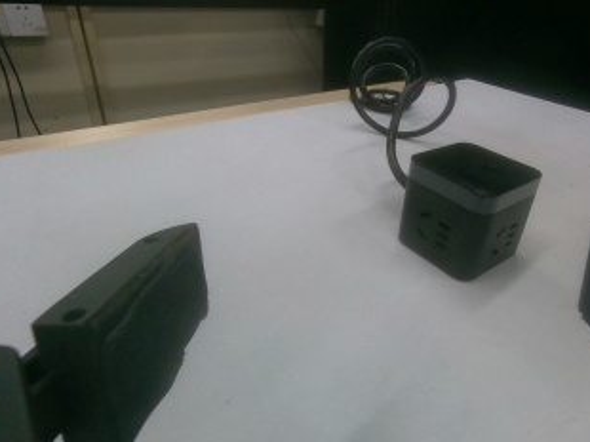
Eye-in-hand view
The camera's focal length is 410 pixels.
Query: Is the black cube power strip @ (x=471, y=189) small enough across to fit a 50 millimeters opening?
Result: No
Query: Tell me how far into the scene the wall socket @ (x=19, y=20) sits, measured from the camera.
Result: Roughly 1073 millimeters
